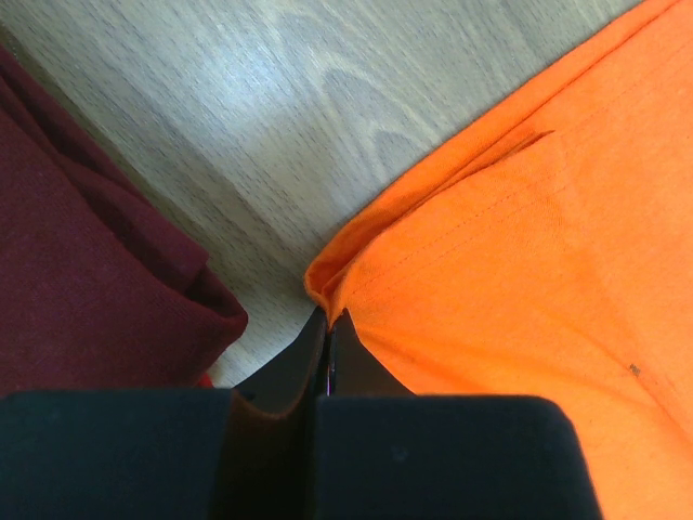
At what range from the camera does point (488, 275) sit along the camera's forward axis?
0.16m

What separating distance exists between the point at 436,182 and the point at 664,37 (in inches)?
3.83

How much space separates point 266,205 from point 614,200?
0.14 m

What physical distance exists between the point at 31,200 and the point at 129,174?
52 millimetres

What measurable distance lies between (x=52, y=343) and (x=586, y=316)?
0.610 feet

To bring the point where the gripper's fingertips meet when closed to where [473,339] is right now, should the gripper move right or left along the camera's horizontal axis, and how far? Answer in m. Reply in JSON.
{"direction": "right", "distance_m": 0.056}

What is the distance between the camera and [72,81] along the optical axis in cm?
12.8

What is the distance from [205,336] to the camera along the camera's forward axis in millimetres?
105

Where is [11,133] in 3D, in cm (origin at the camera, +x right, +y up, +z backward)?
(-7.1, 2.7, -8.8)

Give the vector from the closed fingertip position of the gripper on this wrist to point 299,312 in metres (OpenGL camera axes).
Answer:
(-0.012, 0.001, -0.010)

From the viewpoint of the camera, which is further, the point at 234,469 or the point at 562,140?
the point at 562,140

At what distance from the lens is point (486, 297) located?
166 mm

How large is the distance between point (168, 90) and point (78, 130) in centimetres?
3.0

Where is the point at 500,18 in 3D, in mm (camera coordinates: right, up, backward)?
(52, 84, -144)

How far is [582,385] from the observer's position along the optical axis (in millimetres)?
185

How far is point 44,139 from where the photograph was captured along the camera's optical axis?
10.5 centimetres

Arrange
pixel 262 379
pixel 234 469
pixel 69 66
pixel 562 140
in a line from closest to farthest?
pixel 234 469, pixel 262 379, pixel 69 66, pixel 562 140

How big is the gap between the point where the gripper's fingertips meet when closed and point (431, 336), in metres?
0.04

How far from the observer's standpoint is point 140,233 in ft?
0.35

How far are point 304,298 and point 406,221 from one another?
0.154 ft

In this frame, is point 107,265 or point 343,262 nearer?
point 107,265

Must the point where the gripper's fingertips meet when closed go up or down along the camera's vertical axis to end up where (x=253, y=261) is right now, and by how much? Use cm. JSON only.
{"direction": "up", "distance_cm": 2.0}

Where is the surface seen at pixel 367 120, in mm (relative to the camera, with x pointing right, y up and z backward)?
(6, 50, -145)

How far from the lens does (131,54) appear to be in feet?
0.42

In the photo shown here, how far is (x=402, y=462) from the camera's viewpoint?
0.03m

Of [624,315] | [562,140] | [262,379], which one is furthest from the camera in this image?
[624,315]
